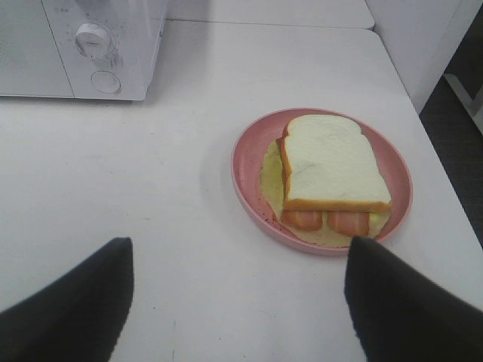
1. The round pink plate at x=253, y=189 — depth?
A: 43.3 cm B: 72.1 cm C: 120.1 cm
A: 43.3 cm
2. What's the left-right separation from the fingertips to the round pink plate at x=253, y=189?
2.0 cm to the right
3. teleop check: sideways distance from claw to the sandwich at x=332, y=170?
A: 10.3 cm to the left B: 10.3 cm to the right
B: 10.3 cm to the right
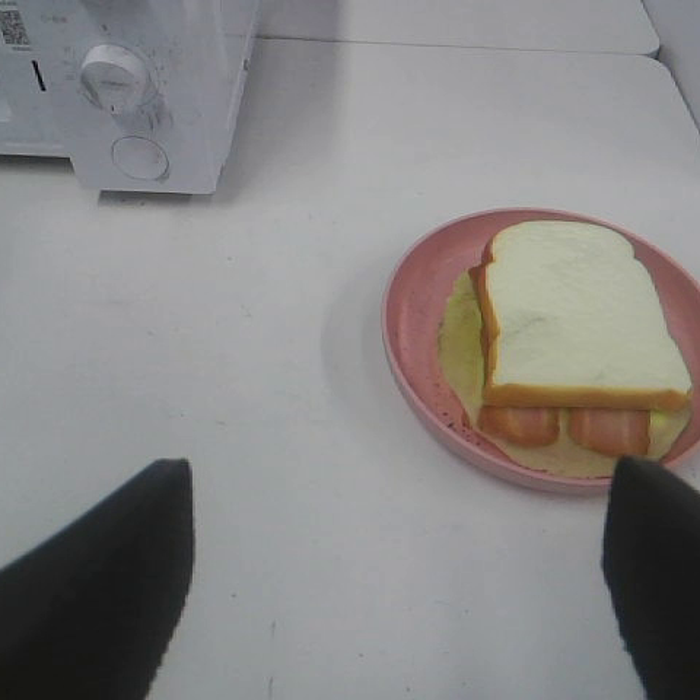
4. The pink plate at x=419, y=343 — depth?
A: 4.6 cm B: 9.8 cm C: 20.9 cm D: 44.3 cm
D: 44.3 cm
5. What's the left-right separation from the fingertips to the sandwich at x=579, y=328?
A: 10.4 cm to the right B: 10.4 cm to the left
A: 10.4 cm to the right
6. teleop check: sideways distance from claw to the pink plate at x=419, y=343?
1.7 cm to the right
